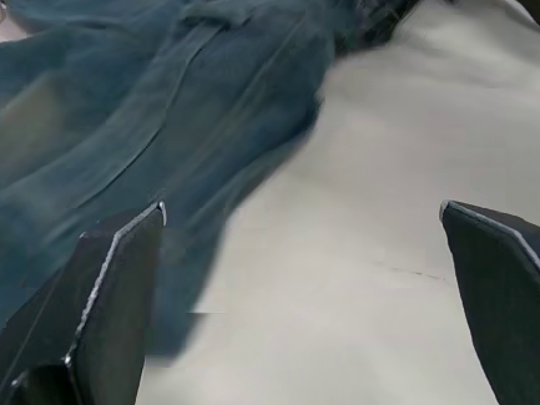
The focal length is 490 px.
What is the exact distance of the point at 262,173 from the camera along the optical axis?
26.3 cm

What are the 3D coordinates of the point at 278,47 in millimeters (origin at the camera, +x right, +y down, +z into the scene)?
(5, -102, 318)

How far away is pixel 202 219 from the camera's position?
24.1 cm

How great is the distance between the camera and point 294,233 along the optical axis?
0.237 metres

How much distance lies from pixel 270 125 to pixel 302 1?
0.417 feet

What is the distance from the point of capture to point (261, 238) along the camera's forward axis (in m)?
0.237

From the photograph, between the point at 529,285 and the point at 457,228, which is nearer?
the point at 529,285

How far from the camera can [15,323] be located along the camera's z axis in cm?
6.3

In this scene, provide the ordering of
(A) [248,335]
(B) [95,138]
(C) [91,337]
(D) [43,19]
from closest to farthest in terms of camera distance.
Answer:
(C) [91,337], (A) [248,335], (B) [95,138], (D) [43,19]

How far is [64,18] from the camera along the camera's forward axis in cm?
42.7

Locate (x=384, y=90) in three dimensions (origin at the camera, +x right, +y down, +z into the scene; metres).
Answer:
(0.071, -0.070, 0.302)

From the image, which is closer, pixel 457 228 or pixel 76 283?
pixel 76 283

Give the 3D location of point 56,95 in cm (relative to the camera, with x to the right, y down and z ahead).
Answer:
(-14.6, -7.4, 33.0)

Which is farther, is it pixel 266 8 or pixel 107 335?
pixel 266 8

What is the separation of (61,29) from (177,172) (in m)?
0.213

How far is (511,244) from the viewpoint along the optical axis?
0.243 feet

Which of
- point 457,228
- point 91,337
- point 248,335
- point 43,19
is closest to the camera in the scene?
point 91,337

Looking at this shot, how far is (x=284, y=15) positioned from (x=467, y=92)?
135 mm

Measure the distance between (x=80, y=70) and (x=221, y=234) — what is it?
0.622ft

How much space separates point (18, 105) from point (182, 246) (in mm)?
182

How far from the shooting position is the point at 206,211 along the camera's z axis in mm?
244

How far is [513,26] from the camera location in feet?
1.101

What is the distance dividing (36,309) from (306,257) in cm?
16.9
